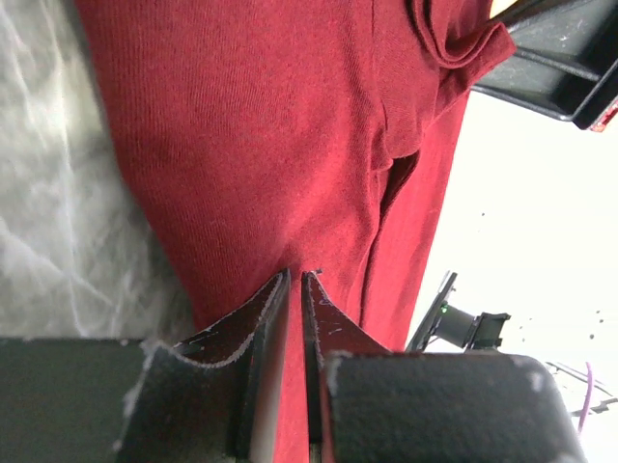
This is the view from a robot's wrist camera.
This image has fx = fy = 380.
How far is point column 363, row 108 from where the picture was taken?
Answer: 142 millimetres
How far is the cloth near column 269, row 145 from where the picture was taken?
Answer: 110 millimetres
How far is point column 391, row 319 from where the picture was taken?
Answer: 339 millimetres
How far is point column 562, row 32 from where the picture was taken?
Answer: 182 millimetres
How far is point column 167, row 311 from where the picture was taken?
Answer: 106 millimetres
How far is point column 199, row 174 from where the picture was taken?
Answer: 91 millimetres
